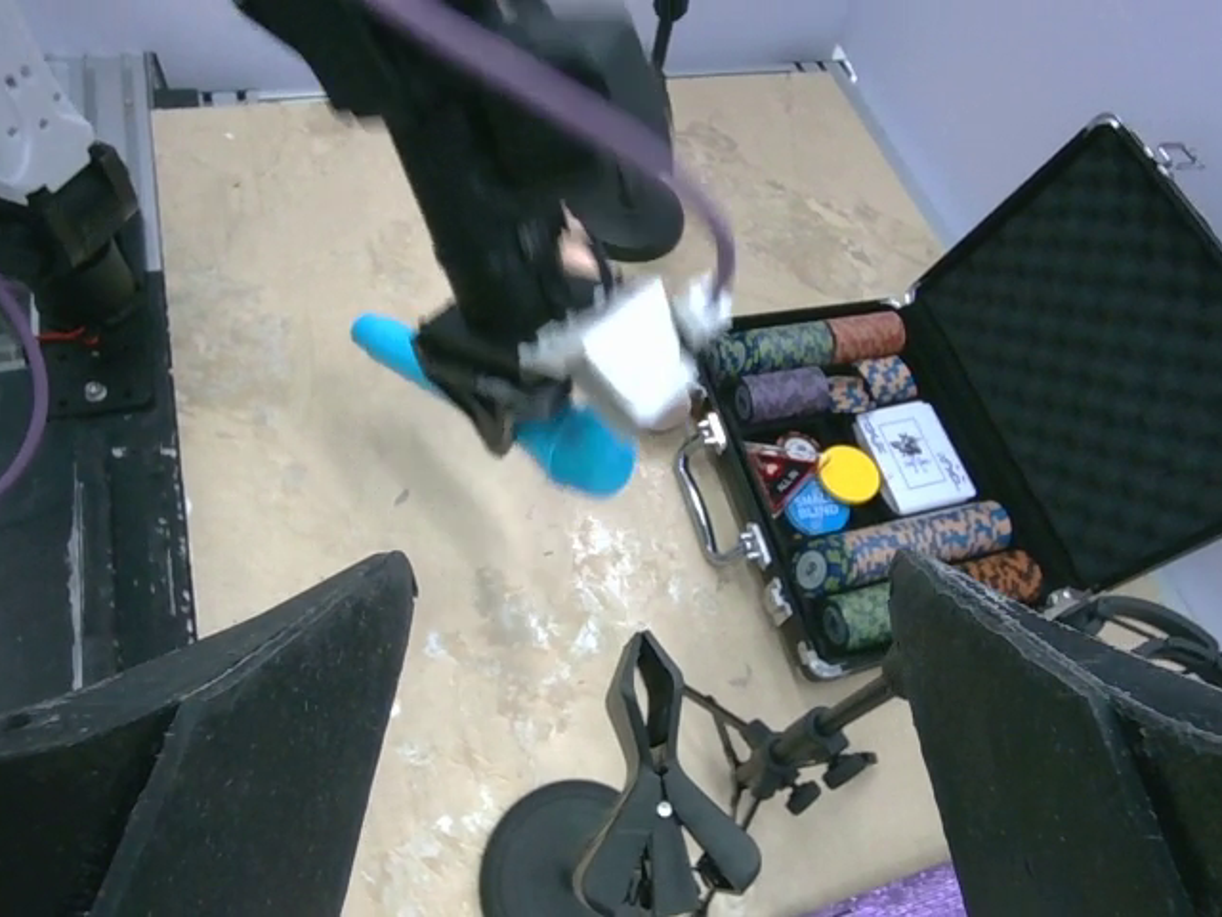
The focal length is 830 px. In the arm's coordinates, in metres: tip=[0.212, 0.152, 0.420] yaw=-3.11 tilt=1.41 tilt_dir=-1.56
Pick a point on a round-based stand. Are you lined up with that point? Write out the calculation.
Round-based stand: pixel (552, 822)
Where the gripper would land if lowered straight down: (524, 903)
Gap right in the image ≈ 0.012 m
Gap up in the image ≈ 0.043 m
Image right, in the arm's axes = (cos(yaw), sin(yaw)) = (cos(-3.11), sin(-3.11)) = (-1.000, -0.032)
Image up, in the arm's axes = (-sin(yaw), cos(yaw)) = (0.032, -1.000)
Move = gap right · image right + gap up · image up = 0.012 · (-1.000, -0.032) + 0.043 · (0.032, -1.000) = (-0.011, -0.043) m
New position = tip + move = (0.212, 0.152) + (-0.011, -0.043) = (0.201, 0.109) m
Length of the move = √((-0.011)² + (-0.043)²) = 0.044 m
Lined up (within 0.02 m)? 0.044 ≥ 0.02, so no
